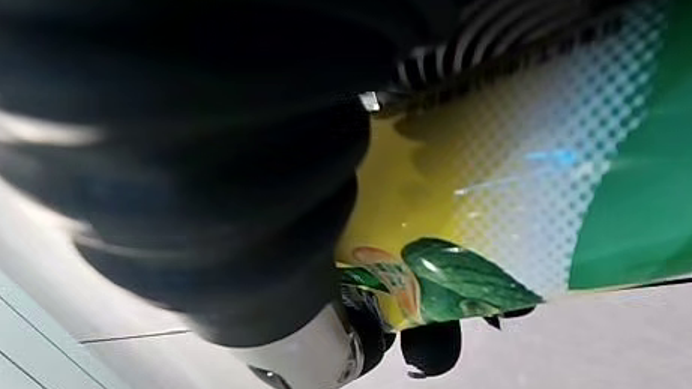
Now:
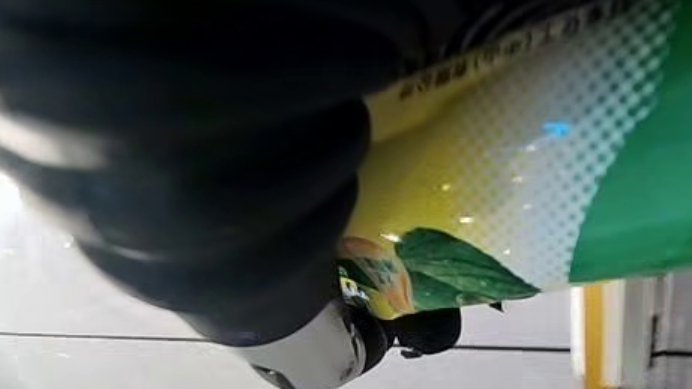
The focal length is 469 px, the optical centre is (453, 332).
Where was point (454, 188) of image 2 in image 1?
moved
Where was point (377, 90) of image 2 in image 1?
on the gripper
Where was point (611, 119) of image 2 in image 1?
moved
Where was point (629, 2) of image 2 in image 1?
on the gripper
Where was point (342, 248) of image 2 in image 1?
on the gripper
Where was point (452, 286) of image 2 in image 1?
on the gripper
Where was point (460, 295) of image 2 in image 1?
on the gripper
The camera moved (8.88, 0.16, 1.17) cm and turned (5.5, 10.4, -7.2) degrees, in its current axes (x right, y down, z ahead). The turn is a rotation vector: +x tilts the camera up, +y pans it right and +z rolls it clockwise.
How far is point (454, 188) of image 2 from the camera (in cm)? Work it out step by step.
Same point in image 1: it moved, so can't triangulate
Depth by eye ≈ 10.8 cm
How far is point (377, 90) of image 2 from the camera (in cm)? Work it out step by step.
Same point in image 1: it moves with the camera, so can't triangulate
Depth by eye ≈ 7.3 cm
